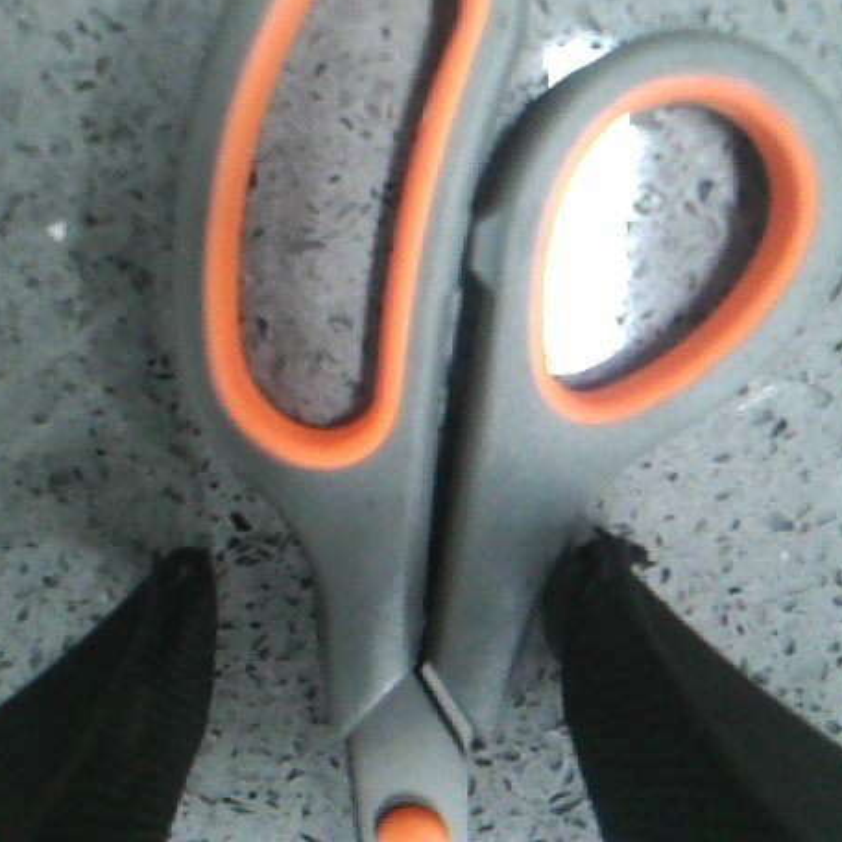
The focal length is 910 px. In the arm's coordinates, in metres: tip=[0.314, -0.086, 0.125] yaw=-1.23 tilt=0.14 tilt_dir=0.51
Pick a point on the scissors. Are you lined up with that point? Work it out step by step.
Scissors: pixel (433, 527)
Where the gripper would land: (391, 612)
Error right in the image ≈ 0.005 m
Error up in the image ≈ 0.011 m
Image right, in the arm's axes = (cos(yaw), sin(yaw)) = (cos(-1.23), sin(-1.23)) = (0.334, -0.942)
Image up, in the arm's axes = (-sin(yaw), cos(yaw)) = (0.942, 0.334)
Move = error right · image right + error up · image up = 0.005 · (0.334, -0.942) + 0.011 · (0.942, 0.334) = (0.012, -0.001) m
Target = tip + move = (0.314, -0.086) + (0.012, -0.001) = (0.326, -0.087) m
Distance to move = √(0.012² + (-0.001)²) = 0.012 m
Lined up (within 0.02 m)? 0.012 < 0.02, so yes
